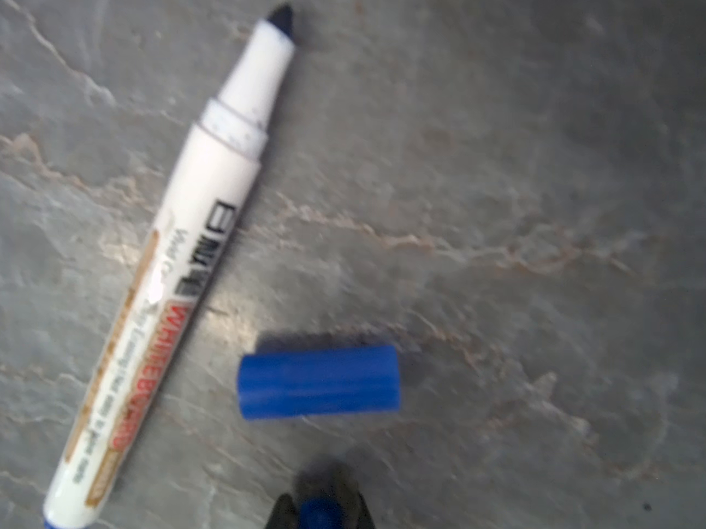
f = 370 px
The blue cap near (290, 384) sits 7.7 cm from the camera.
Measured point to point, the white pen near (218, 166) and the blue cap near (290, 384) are 4.2 cm apart.
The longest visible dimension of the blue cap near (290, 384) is 3.4 cm.
